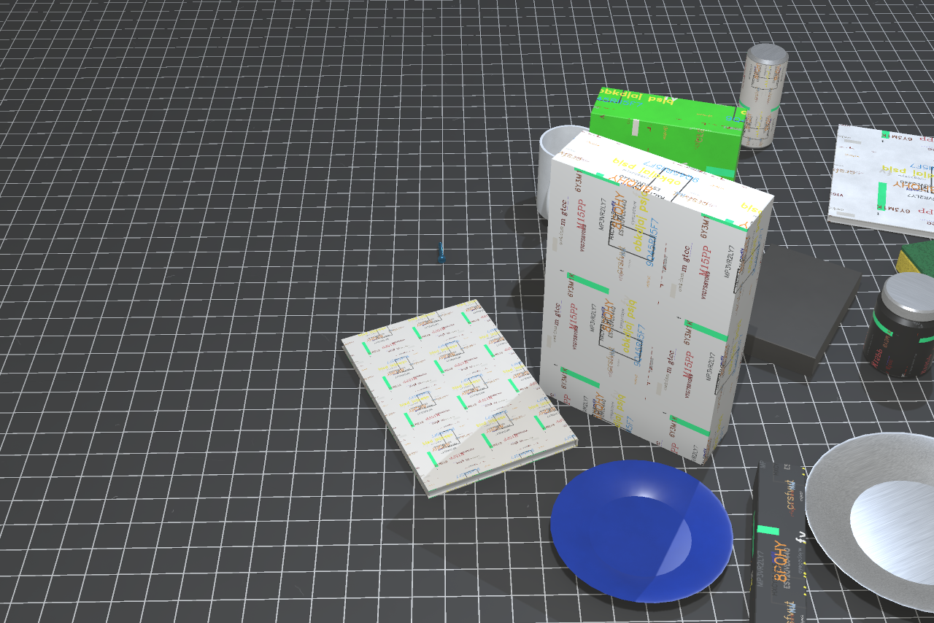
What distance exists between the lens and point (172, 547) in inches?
44.87

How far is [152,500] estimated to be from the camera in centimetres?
118.2

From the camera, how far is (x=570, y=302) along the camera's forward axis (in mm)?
1193

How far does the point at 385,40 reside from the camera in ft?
6.161

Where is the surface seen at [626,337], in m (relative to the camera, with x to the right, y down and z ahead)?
(0.153, 0.025, 1.176)

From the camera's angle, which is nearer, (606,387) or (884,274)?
(606,387)

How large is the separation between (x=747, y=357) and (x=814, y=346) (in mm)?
72

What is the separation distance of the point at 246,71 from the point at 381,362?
0.682 m

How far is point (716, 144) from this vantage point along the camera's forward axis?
1.307 m

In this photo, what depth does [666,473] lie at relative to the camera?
46.88 inches

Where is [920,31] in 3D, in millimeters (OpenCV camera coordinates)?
(705, -435, 1900)

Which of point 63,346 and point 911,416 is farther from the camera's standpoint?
point 63,346

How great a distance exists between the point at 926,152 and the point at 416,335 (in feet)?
2.493

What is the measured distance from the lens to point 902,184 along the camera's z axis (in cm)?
156.9

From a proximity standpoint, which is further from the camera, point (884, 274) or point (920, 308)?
point (884, 274)

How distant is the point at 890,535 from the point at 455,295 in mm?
542

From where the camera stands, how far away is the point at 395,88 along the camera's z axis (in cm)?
176.9

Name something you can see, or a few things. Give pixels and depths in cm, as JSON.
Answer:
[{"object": "plate", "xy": [641, 531], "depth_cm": 114.9}, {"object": "box", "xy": [649, 291], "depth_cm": 112.6}]
